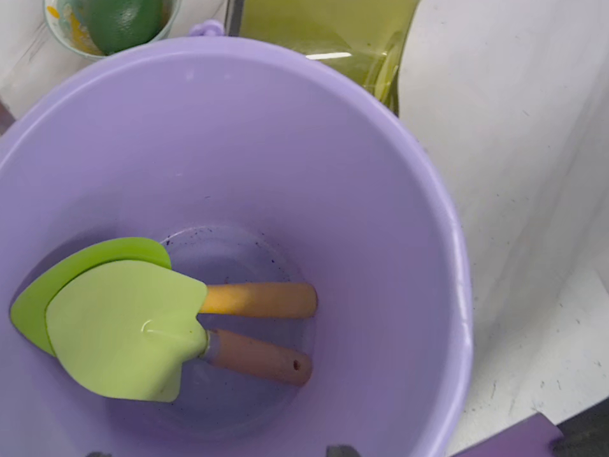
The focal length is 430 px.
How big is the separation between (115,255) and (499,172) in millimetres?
335

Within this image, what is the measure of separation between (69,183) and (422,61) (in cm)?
34.6

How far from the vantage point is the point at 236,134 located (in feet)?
0.775

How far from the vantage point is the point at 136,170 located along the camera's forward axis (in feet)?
0.789

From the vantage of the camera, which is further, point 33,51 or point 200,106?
point 33,51

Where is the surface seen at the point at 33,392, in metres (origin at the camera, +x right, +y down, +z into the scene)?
(-0.120, 0.069, 0.169)

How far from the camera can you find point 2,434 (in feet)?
0.452

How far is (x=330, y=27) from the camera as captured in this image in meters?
0.313

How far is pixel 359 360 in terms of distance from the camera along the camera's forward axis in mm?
242

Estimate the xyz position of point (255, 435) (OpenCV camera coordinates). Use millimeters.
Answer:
(-35, 128, 286)

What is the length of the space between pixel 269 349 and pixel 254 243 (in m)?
0.083

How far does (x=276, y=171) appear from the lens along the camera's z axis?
256 millimetres

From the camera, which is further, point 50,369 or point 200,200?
point 200,200

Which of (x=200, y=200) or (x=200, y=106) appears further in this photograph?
(x=200, y=200)

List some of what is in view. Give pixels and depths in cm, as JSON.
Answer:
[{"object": "purple bucket", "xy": [234, 137], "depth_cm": 23.8}, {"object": "pale-green spade", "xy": [129, 332], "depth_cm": 22.1}]

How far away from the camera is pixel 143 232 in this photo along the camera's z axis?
0.299m

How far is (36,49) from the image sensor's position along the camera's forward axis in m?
0.354

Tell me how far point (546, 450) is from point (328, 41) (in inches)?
10.36
